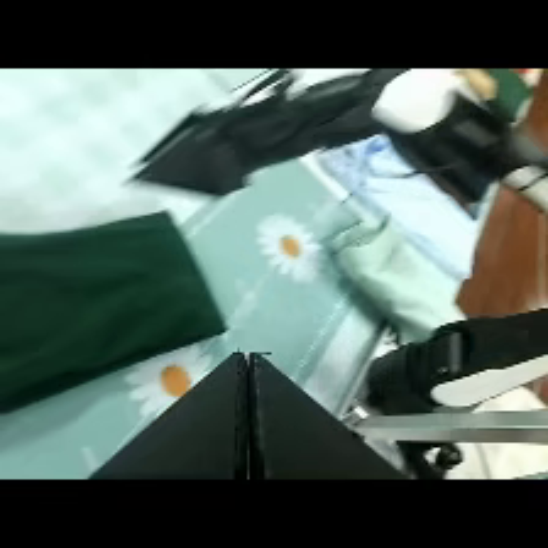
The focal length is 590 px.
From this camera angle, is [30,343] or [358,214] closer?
[30,343]

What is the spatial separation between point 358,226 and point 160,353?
436 millimetres

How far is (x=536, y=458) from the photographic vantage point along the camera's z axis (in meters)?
0.919

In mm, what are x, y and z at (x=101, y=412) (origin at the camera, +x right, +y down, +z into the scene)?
(-155, 130, 592)

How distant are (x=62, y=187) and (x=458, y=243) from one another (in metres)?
0.757

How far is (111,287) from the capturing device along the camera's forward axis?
2.162 feet

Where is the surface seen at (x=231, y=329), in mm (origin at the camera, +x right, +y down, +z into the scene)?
(-30, 57, 735)

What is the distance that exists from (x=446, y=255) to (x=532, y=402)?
0.293 metres

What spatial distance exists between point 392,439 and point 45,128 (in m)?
0.558

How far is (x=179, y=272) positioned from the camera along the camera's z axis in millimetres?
722

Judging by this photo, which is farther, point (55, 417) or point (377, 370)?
point (377, 370)

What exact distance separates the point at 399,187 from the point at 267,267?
0.426 m

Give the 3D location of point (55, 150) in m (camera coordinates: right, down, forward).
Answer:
(-0.244, -0.163, 0.717)

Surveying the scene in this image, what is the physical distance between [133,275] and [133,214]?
3.69 inches

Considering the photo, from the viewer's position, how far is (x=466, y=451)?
2.748ft

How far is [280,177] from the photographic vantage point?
0.939 m

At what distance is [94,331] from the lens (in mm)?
623

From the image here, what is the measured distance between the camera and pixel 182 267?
72.9 cm

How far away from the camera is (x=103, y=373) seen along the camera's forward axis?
61.3 cm

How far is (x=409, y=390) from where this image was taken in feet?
2.396
